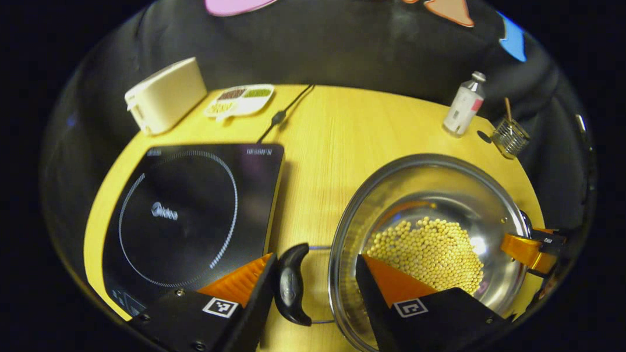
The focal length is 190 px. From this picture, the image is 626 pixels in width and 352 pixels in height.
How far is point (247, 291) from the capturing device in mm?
83

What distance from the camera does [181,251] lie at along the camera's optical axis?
135 mm

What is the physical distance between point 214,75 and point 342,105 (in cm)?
40.2

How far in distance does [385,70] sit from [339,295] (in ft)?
1.673

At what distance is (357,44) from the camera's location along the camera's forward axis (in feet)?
1.066

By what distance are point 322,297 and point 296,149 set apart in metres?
0.232

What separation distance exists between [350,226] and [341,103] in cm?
33.5

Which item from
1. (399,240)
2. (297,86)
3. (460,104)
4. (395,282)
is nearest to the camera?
(395,282)

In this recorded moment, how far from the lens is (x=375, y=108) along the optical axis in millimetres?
373

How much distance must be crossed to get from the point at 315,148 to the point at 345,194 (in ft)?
0.330

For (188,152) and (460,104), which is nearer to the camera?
(188,152)

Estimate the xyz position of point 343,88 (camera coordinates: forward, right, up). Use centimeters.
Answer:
(43.5, 7.9, 26.0)

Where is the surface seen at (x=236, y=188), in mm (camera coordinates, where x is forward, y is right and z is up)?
(183, -81, -14)

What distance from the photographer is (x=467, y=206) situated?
17.4 cm

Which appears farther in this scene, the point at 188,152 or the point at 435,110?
the point at 435,110

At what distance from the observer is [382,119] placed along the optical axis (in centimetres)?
34.5

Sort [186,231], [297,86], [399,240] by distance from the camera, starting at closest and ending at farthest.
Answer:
[186,231], [399,240], [297,86]

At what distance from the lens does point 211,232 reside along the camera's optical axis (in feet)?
0.495

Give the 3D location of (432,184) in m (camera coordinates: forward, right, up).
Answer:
(0.185, 0.139, -0.010)

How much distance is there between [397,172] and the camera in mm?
169

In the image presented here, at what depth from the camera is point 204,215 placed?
0.161 metres

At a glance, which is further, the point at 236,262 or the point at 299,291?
the point at 236,262

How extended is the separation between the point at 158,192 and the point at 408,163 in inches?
11.61
